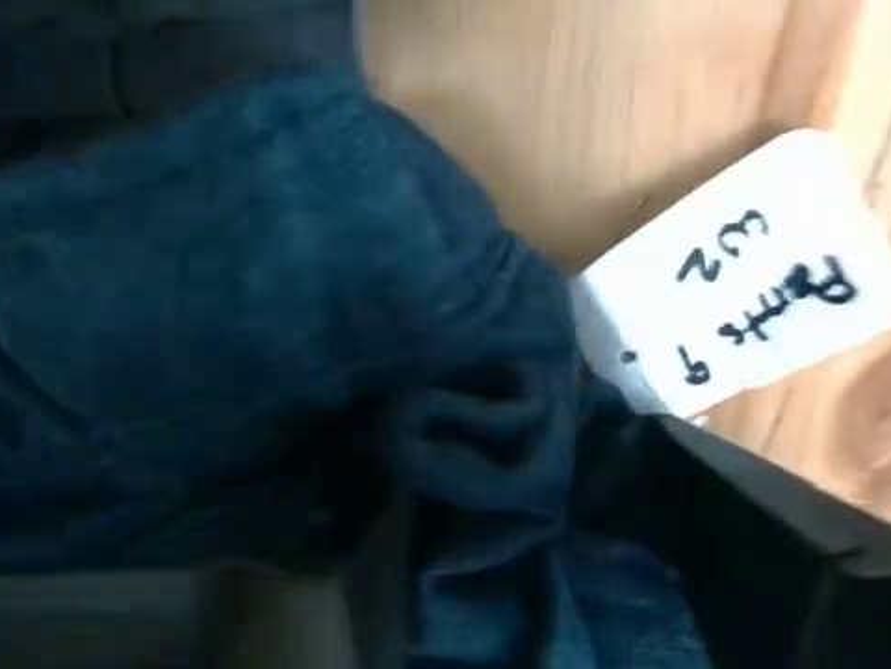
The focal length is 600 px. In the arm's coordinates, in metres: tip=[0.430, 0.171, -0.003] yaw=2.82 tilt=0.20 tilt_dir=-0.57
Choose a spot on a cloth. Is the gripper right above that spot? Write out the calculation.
Cloth: at (232, 322)
Going straight down, the gripper lands at: (553, 439)
Error right in the picture ≈ -0.042 m
Error up in the picture ≈ 0.027 m
Picture right, in the arm's axes = (cos(yaw), sin(yaw)) = (cos(2.82), sin(2.82)) = (-0.949, 0.316)
Picture up, in the arm's axes = (-sin(yaw), cos(yaw)) = (-0.316, -0.949)
Move = error right × picture right + error up × picture up = -0.042 × (-0.949, 0.316) + 0.027 × (-0.316, -0.949) = (0.031, -0.039) m
Goal = tip + move = (0.430, 0.171) + (0.031, -0.039) = (0.461, 0.132) m
Length of the move = √(0.031² + (-0.039)²) = 0.050 m
Lined up (within 0.02 m)? 0.050 ≥ 0.02, so no
